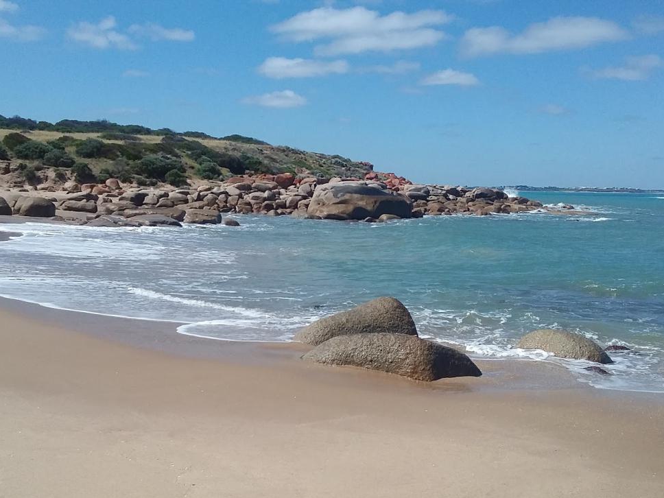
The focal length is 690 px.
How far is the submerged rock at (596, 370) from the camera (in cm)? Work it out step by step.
Opposite edges: (584, 367), (611, 374)
True span ~ 33.0 cm
Span in the image = sqrt((611 - 584)**2 + (374 - 367)**2) = 28 px
Depth = focal length * true span / span in the image = 690 * 33.0 / 28 = 813.2 cm
